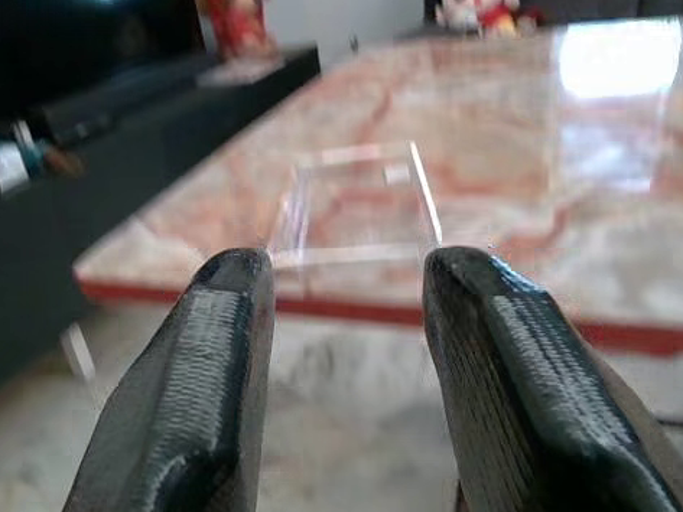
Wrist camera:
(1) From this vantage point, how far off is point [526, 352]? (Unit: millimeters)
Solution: I'd estimate 66 mm.
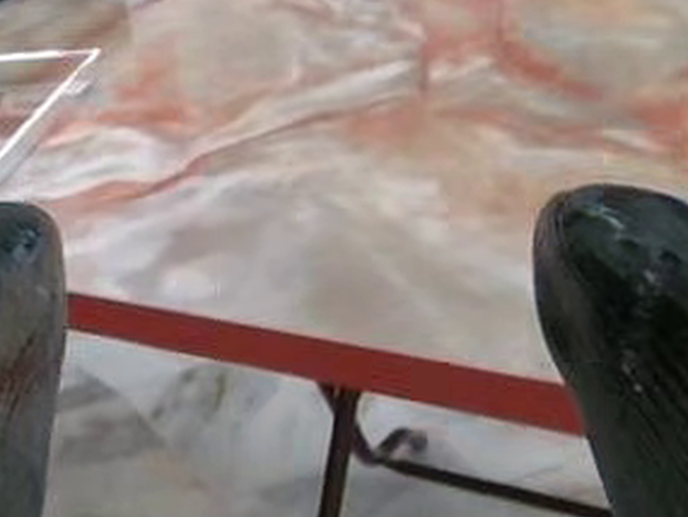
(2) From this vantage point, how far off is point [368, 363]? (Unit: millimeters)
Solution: I'd estimate 302 mm.
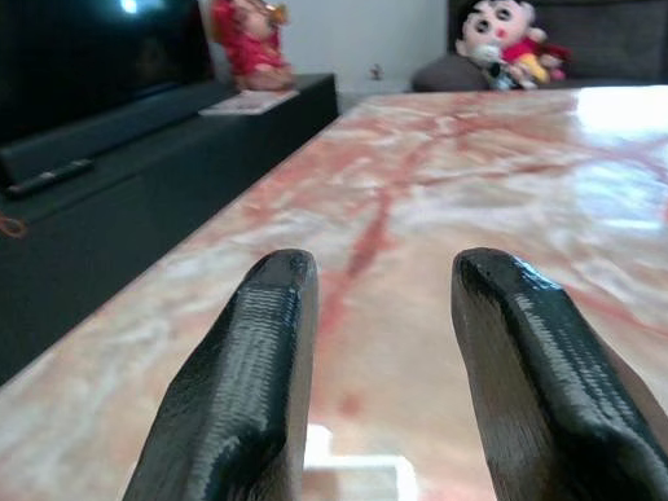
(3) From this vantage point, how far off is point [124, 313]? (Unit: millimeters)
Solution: I'd estimate 337 mm.
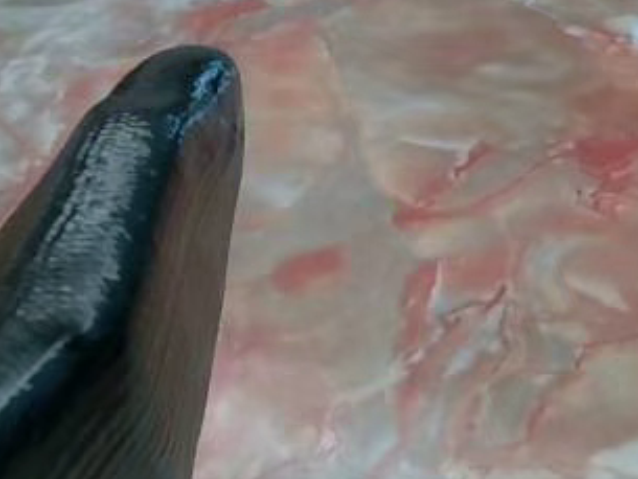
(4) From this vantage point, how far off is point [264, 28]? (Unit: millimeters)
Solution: I'd estimate 471 mm.
